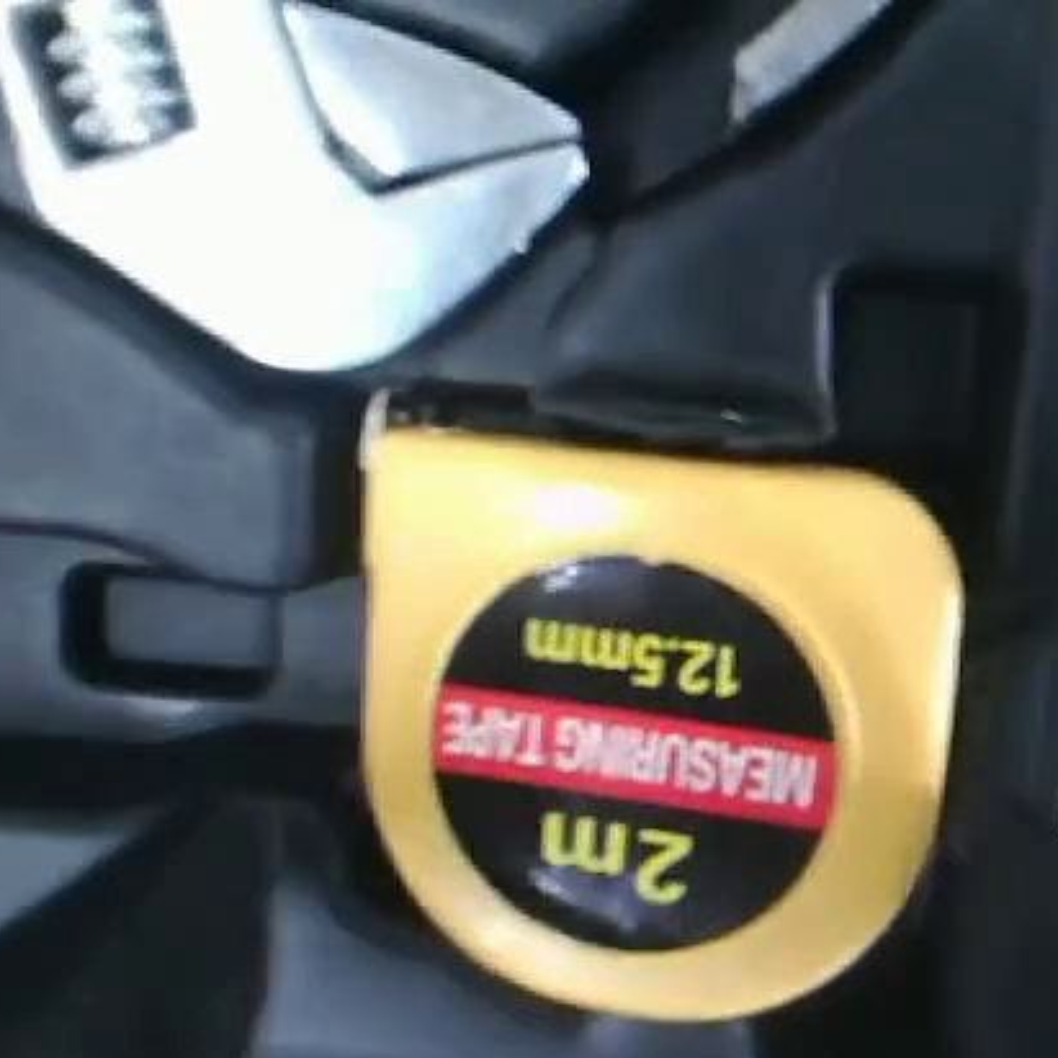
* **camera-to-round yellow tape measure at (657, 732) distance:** 127 mm
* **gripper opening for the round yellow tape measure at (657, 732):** 58 mm
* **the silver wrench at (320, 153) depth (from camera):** 123 mm
